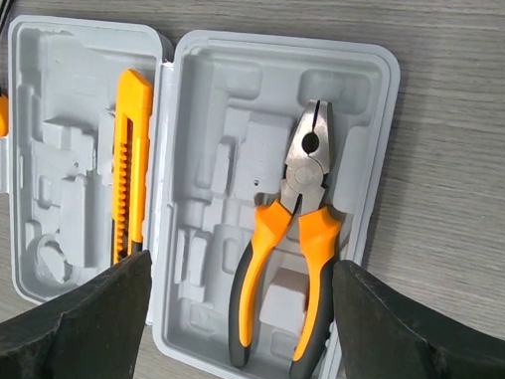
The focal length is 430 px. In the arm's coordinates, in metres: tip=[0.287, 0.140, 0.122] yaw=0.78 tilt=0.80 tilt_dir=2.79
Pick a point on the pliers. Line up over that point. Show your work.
Pliers: at (309, 152)
Where the gripper would land: (308, 222)
Gap right in the image ≈ -0.002 m
Gap up in the image ≈ 0.037 m
Image right, in the arm's axes = (cos(yaw), sin(yaw)) = (cos(0.78), sin(0.78)) = (0.711, 0.703)
Image up, in the arm's axes = (-sin(yaw), cos(yaw)) = (-0.703, 0.711)
Move = gap right * image right + gap up * image up = -0.002 * (0.711, 0.703) + 0.037 * (-0.703, 0.711) = (-0.027, 0.025) m
Goal = tip + move = (0.287, 0.140) + (-0.027, 0.025) = (0.260, 0.165) m
Length of the move = sqrt((-0.027)^2 + 0.025^2) = 0.037 m
Lined up already (within 0.02 m)? 0.037 >= 0.02, so no
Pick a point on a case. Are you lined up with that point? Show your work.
Case: at (239, 83)
Where the gripper would land: (308, 222)
Gap right in the image ≈ -0.047 m
Gap up in the image ≈ 0.075 m
Image right, in the arm's axes = (cos(yaw), sin(yaw)) = (cos(0.78), sin(0.78)) = (0.711, 0.703)
Image up, in the arm's axes = (-sin(yaw), cos(yaw)) = (-0.703, 0.711)
Move = gap right * image right + gap up * image up = -0.047 * (0.711, 0.703) + 0.075 * (-0.703, 0.711) = (-0.086, 0.020) m
Goal = tip + move = (0.287, 0.140) + (-0.086, 0.020) = (0.201, 0.160) m
Length of the move = sqrt((-0.086)^2 + 0.020^2) = 0.088 m
Lined up (within 0.02 m)? 0.088 >= 0.02, so no
